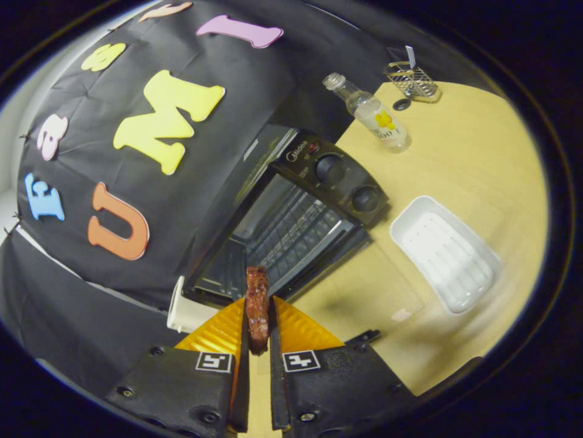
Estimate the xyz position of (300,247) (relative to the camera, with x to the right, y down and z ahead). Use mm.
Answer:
(17, 60, 359)

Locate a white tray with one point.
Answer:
(445, 252)

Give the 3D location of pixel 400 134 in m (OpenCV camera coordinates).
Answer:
(0.209, -0.171, 0.285)

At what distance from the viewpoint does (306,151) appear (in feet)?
0.679

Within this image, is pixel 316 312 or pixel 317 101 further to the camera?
pixel 317 101

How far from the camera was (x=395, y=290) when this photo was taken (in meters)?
0.223

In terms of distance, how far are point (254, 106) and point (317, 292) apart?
1.898ft

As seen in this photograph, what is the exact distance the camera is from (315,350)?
6.6cm

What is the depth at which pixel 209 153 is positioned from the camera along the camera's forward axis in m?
0.534

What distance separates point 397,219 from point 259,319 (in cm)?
22.3

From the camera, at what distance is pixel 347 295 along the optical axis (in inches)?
11.16

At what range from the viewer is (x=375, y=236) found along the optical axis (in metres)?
0.301

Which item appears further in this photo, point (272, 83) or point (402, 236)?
point (272, 83)

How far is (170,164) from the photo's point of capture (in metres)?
0.516

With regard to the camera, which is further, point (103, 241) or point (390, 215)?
point (103, 241)

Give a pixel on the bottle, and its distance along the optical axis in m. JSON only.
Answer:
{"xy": [372, 112], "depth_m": 0.262}

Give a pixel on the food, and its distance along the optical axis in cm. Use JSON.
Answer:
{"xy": [257, 304], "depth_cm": 10.6}

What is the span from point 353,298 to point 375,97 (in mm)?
376

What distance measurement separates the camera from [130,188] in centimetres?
48.8

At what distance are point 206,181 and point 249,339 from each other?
0.583 meters

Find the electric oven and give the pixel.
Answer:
[290,213]
